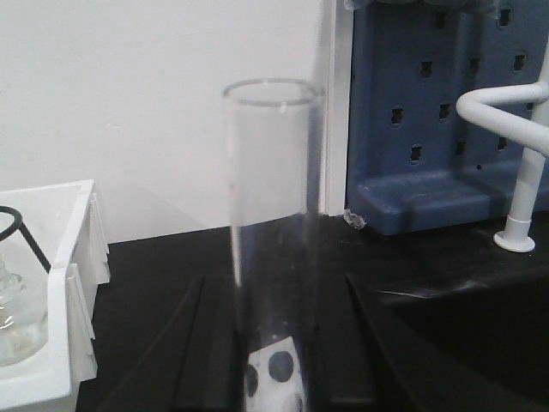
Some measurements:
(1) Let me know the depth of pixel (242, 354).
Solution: Looks like 9.1 centimetres.
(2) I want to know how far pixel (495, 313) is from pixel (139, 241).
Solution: ~43.4 centimetres
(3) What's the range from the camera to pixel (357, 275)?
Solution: Somewhere near 47.8 centimetres.
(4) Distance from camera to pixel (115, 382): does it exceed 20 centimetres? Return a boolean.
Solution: True
